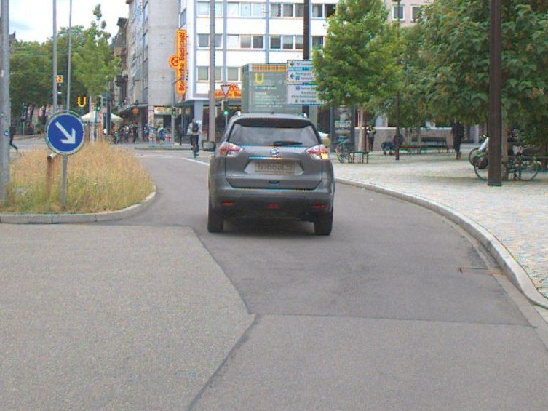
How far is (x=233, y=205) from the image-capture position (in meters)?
16.0

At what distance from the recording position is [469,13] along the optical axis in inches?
1292

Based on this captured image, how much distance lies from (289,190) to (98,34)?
3295cm

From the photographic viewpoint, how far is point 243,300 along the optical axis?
33.6 ft

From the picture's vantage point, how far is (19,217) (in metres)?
17.8

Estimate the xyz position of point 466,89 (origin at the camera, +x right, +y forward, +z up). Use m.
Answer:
(5.19, 31.83, 3.01)

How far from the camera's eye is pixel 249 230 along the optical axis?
692 inches

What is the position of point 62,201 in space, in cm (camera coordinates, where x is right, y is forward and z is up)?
(-346, 1915, 6)

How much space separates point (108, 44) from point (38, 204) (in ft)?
99.2

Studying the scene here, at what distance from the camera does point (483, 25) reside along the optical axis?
3208 cm

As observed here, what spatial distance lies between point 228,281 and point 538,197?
14958 millimetres

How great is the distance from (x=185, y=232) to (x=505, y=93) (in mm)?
16686

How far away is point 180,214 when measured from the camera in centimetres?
2054

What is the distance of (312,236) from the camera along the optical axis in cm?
1690

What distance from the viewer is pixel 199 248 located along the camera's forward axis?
14.8 m

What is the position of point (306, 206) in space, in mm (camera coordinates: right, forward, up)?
(444, 16083, -13)

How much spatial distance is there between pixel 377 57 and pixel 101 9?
11.8m
